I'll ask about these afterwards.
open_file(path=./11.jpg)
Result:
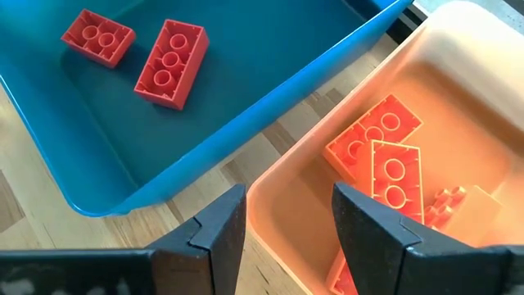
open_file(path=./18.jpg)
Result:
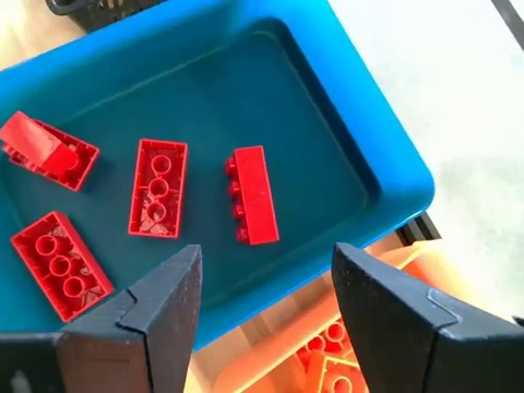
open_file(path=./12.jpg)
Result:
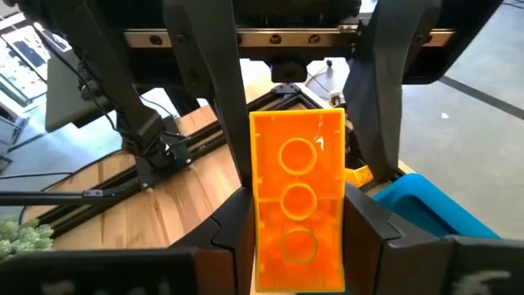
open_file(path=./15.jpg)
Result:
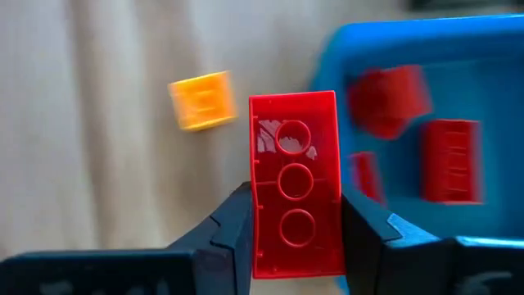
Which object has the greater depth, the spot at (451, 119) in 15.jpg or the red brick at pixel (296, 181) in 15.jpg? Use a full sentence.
Measured from the camera, the farther of the spot at (451, 119) in 15.jpg and the red brick at pixel (296, 181) in 15.jpg is the spot at (451, 119) in 15.jpg.

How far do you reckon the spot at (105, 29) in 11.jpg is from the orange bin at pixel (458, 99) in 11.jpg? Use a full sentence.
Going straight from the spot at (105, 29) in 11.jpg to the orange bin at pixel (458, 99) in 11.jpg covers 11.4 in.

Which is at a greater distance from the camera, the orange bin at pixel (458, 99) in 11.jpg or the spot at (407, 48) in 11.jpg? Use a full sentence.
Measured from the camera, the farther of the orange bin at pixel (458, 99) in 11.jpg and the spot at (407, 48) in 11.jpg is the orange bin at pixel (458, 99) in 11.jpg.

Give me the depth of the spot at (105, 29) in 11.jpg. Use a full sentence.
The spot at (105, 29) in 11.jpg sits 8.5 in from the camera.

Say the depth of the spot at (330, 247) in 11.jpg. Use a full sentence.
From the lens, the spot at (330, 247) in 11.jpg is about 7.5 in away.

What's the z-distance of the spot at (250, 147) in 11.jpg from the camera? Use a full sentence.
By my estimate, the spot at (250, 147) in 11.jpg is 8.3 in from the camera.

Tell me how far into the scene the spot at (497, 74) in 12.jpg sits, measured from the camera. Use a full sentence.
In camera coordinates, the spot at (497, 74) in 12.jpg has a depth of 70.9 in.

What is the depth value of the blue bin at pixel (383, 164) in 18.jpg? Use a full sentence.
Seen from the camera, the blue bin at pixel (383, 164) in 18.jpg lies at a depth of 10.5 in.

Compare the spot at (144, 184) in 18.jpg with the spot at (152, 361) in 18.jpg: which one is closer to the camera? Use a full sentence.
Of the spot at (144, 184) in 18.jpg and the spot at (152, 361) in 18.jpg, the shallower in depth is the spot at (152, 361) in 18.jpg.

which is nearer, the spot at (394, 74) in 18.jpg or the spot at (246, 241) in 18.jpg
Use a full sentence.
From the camera's viewpoint, the closer of the spot at (394, 74) in 18.jpg and the spot at (246, 241) in 18.jpg is the spot at (246, 241) in 18.jpg.

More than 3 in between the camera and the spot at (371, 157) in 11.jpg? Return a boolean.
true

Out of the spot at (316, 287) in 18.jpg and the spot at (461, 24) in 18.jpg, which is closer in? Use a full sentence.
The spot at (316, 287) in 18.jpg and the spot at (461, 24) in 18.jpg differ in depth, and the closer of them is the spot at (316, 287) in 18.jpg.

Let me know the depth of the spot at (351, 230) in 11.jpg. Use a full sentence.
The spot at (351, 230) in 11.jpg has a depth from the camera of 3.4 in.

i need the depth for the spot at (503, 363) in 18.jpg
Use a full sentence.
The depth of the spot at (503, 363) in 18.jpg is 1.9 in.

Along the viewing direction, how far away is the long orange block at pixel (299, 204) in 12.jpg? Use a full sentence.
The image puts the long orange block at pixel (299, 204) in 12.jpg at a depth of 3.7 in.

